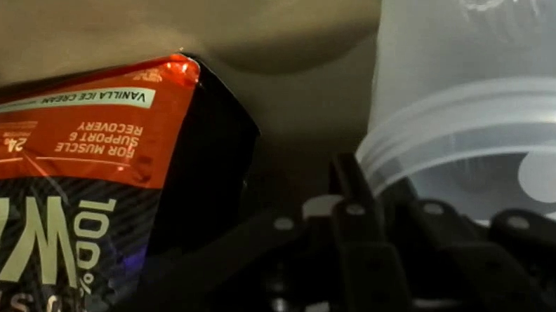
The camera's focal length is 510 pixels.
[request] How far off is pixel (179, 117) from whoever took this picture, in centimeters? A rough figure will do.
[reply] 33 cm
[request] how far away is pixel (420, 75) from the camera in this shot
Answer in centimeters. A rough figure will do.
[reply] 16 cm
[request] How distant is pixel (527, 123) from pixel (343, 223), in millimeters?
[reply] 56 mm
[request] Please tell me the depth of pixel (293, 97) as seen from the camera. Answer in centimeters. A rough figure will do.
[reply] 38 cm
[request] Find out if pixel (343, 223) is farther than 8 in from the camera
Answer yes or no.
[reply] no
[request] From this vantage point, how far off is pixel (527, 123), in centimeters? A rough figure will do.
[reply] 13 cm
